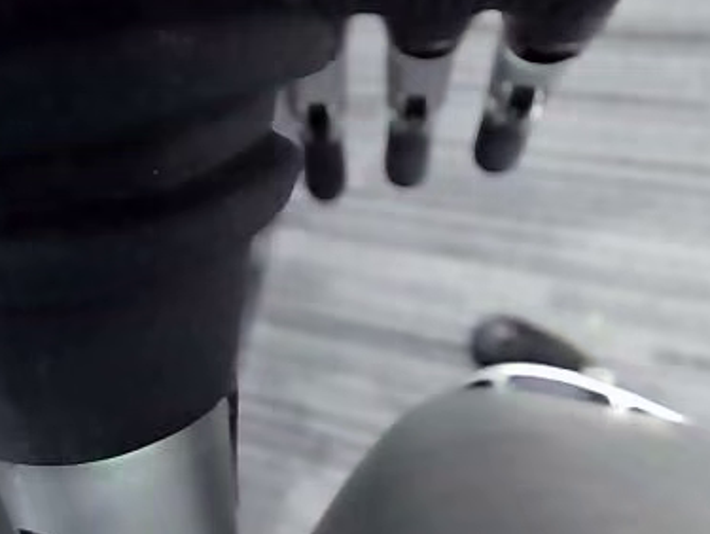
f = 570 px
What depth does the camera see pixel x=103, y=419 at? It's about 6.4 cm away.
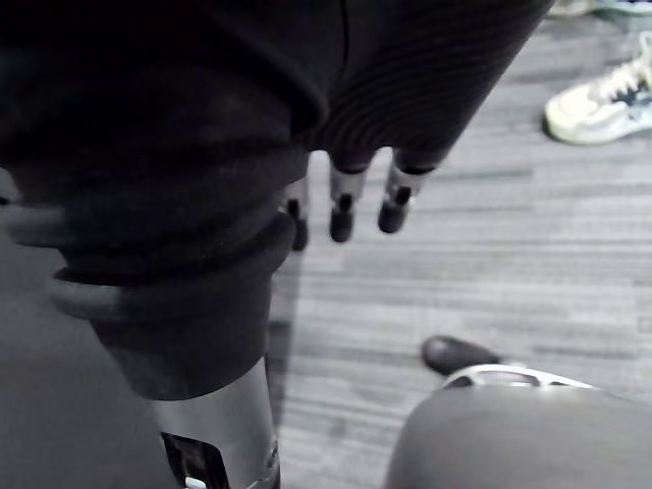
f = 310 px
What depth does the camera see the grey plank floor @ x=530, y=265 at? It's about 48.5 cm away.
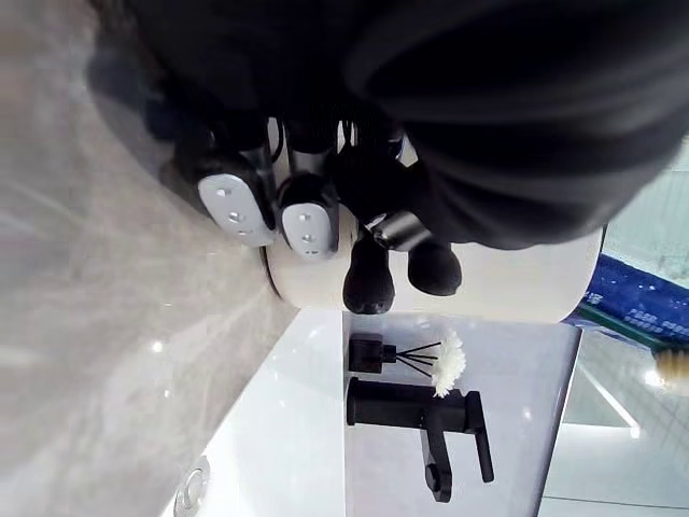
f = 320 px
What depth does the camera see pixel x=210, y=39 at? It's about 5.5 cm away.
